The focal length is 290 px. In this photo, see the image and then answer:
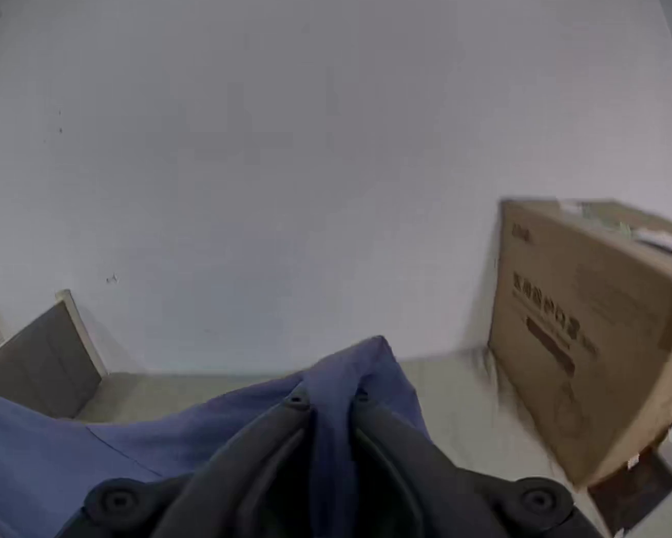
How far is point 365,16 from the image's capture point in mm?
550

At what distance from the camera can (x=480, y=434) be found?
1.971ft

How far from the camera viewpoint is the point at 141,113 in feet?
2.03

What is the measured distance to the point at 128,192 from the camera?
700mm

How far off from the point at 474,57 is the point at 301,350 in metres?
1.00

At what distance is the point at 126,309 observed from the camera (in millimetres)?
836

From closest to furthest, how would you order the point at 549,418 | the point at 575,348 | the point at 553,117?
the point at 575,348 < the point at 549,418 < the point at 553,117

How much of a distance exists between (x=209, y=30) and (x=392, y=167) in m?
0.62

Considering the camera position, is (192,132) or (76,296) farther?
(76,296)

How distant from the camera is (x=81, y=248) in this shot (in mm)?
751

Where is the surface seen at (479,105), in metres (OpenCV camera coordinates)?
(0.388, -0.435, 0.643)

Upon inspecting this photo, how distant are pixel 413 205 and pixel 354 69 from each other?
38.4cm

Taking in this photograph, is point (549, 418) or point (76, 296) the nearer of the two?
point (549, 418)

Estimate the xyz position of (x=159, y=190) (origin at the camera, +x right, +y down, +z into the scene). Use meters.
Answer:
(-0.496, -0.221, 0.704)

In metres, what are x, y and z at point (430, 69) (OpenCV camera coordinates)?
(0.246, -0.507, 0.609)

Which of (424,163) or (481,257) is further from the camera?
(481,257)

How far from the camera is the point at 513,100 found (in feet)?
2.07

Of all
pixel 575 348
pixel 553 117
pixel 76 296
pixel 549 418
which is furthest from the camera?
pixel 76 296

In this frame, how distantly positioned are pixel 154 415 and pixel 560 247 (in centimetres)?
120.4

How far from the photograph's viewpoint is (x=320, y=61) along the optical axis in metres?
0.60

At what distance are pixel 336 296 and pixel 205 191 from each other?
469mm

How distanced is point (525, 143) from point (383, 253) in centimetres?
53.8

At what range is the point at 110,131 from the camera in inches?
24.62
